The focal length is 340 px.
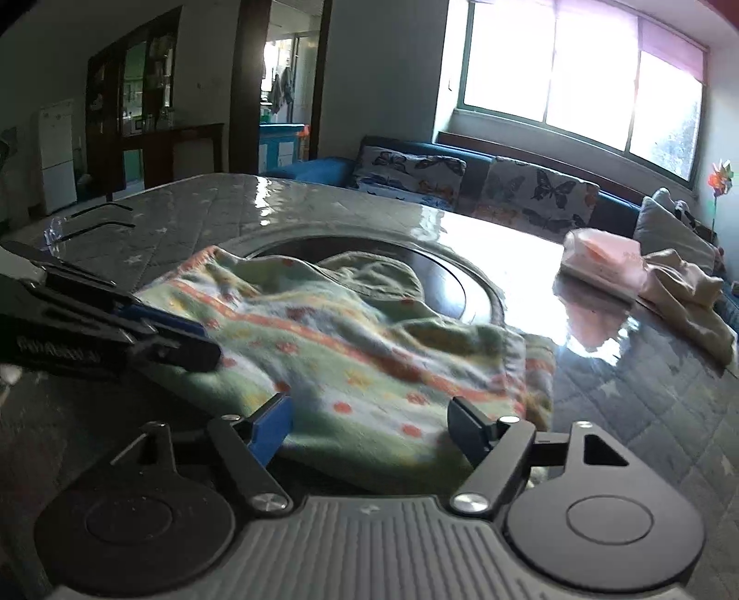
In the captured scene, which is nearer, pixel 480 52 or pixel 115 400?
pixel 115 400

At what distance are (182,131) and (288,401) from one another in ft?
9.769

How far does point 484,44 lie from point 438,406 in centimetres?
293.7

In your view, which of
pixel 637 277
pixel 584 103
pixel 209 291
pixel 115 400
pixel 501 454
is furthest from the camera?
pixel 584 103

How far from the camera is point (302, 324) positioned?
217 mm

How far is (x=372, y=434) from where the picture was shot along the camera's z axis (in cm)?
14.4

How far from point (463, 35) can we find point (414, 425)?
2.846 m

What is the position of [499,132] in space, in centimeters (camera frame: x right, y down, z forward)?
(94.0, -135.5, 209.6)

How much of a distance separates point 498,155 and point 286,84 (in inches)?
117.01

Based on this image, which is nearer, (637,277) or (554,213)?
(637,277)

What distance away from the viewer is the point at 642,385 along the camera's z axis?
0.717 ft

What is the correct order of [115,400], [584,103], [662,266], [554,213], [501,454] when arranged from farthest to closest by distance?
[584,103] → [554,213] → [662,266] → [115,400] → [501,454]

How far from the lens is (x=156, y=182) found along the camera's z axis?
8.864ft

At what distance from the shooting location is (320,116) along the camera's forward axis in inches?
78.89

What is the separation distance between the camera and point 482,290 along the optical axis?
13.04 inches

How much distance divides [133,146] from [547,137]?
3.374 metres

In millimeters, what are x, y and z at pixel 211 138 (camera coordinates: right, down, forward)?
(-1302, -1489, 2334)

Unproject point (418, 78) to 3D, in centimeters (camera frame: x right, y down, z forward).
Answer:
(29.6, -144.3, 167.4)

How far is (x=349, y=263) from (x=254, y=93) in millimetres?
2787

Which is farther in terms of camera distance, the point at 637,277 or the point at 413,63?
the point at 413,63

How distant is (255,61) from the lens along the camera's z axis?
6.821 feet

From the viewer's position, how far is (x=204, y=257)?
0.285 metres

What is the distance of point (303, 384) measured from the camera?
0.172m
